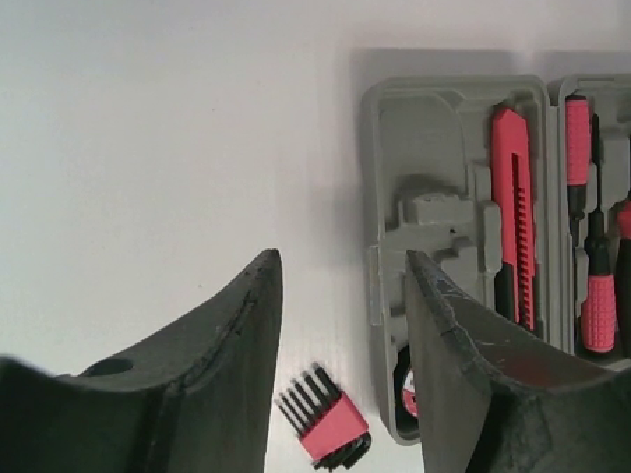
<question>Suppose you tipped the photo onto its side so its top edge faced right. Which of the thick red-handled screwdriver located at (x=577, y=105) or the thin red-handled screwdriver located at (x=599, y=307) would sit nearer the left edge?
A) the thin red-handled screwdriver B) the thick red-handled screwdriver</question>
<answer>A</answer>
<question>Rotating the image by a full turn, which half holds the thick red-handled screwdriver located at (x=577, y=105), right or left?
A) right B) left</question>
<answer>A</answer>
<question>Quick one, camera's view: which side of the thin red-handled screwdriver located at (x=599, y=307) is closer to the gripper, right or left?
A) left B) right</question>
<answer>A</answer>
